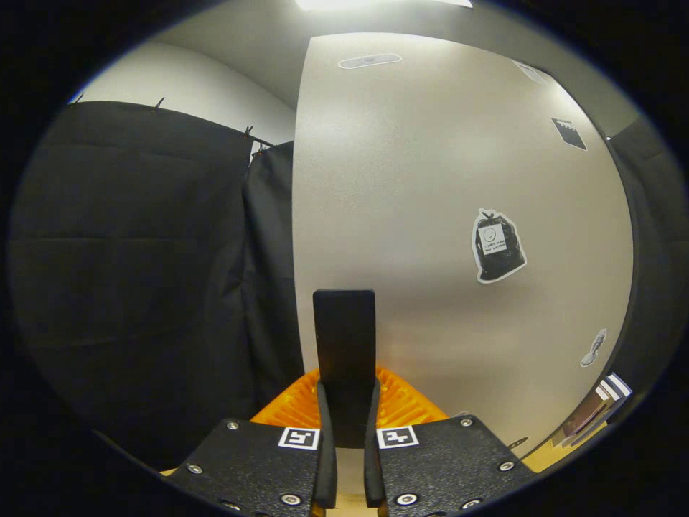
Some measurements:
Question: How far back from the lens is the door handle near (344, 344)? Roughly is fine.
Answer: 12 cm.

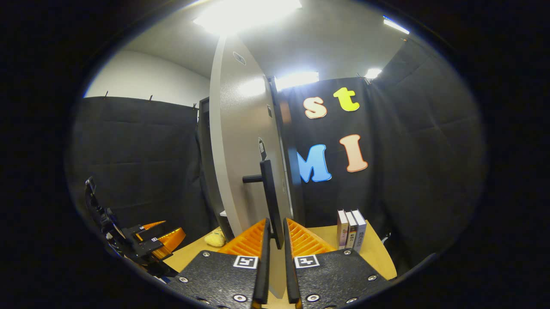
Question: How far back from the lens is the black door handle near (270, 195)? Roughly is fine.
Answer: 14 cm.

